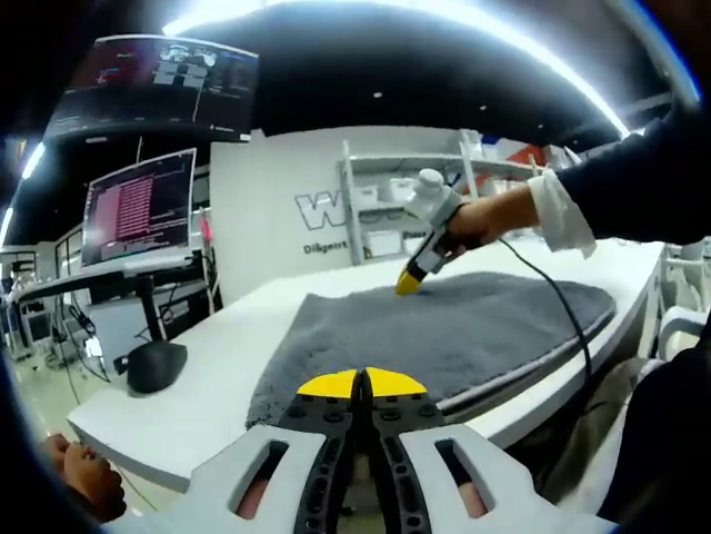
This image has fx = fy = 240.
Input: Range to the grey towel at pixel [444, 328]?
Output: about 20.0cm
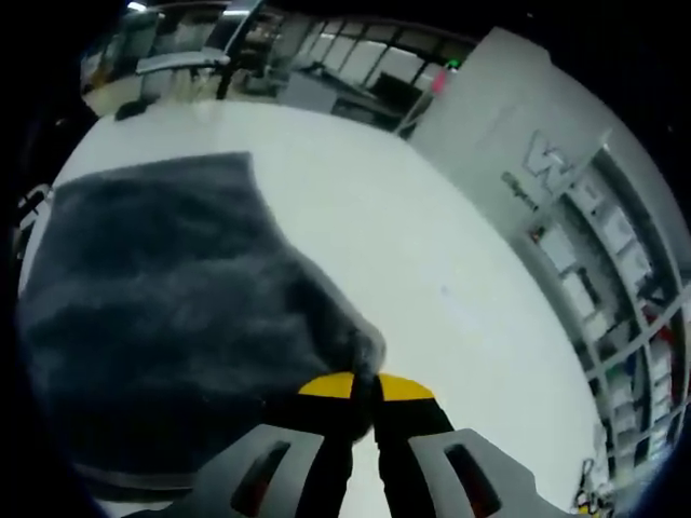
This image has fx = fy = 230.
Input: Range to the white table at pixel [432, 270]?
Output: about 34.1cm
